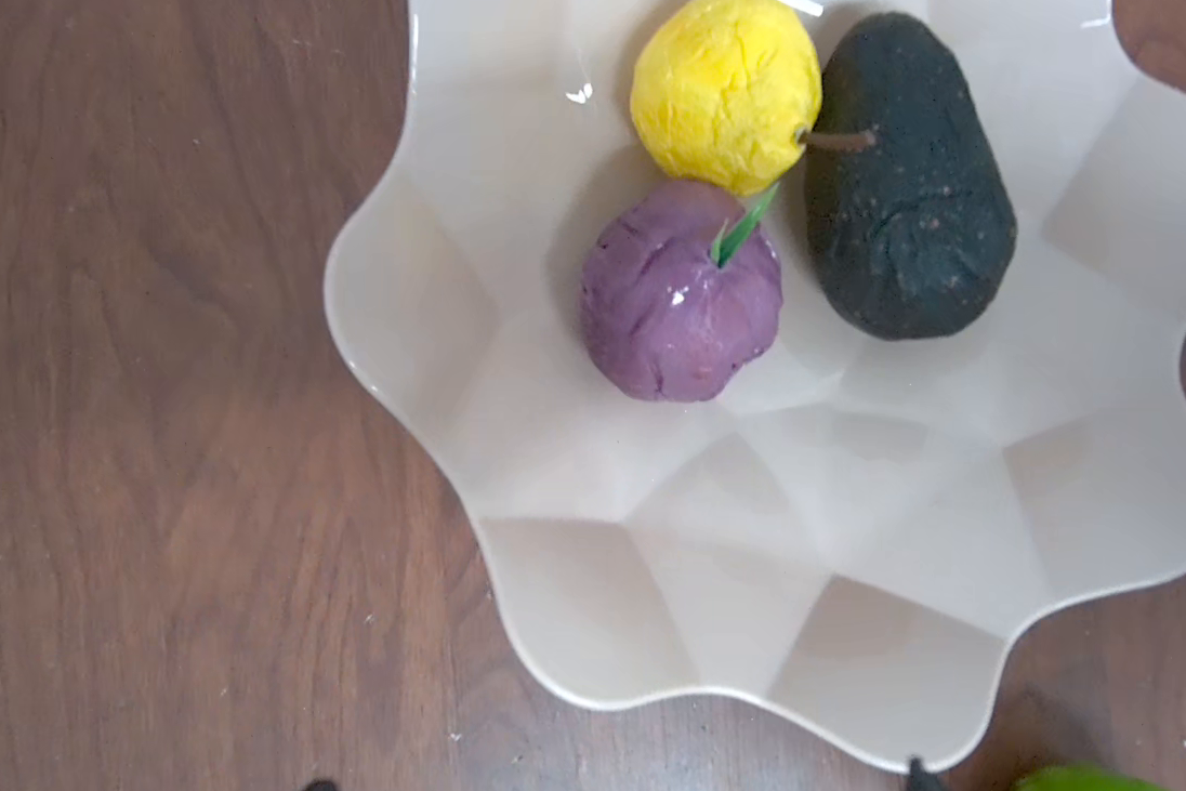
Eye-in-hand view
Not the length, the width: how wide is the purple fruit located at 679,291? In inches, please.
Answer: approx. 2.3 inches
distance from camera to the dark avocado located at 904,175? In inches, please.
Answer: approx. 8.1 inches
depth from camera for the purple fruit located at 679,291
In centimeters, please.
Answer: approx. 19.7 centimeters
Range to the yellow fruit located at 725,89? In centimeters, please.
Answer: approx. 20.4 centimeters
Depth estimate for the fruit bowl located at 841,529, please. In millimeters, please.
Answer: approx. 224 millimeters
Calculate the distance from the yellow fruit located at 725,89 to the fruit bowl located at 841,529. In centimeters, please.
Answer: approx. 12.6 centimeters
